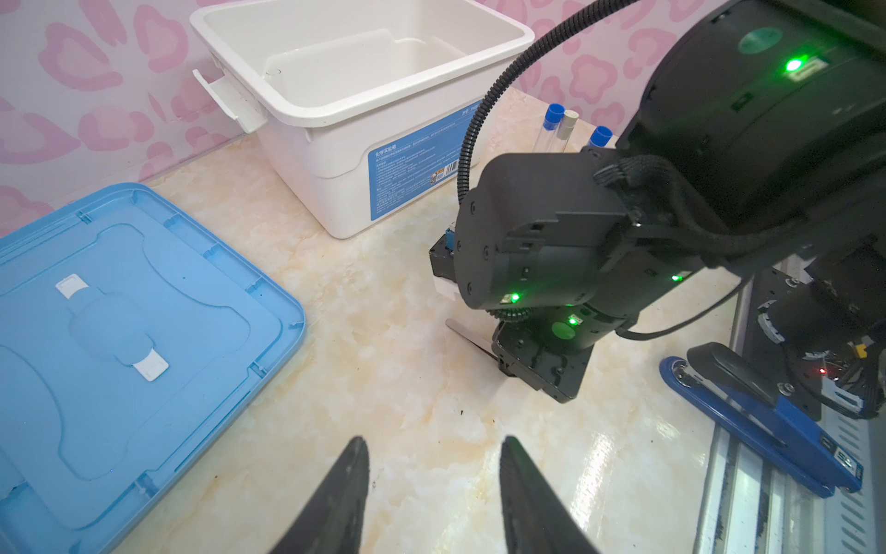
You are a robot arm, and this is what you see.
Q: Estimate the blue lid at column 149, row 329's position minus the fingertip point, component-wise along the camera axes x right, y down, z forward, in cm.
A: (-27.9, -0.1, 21.4)
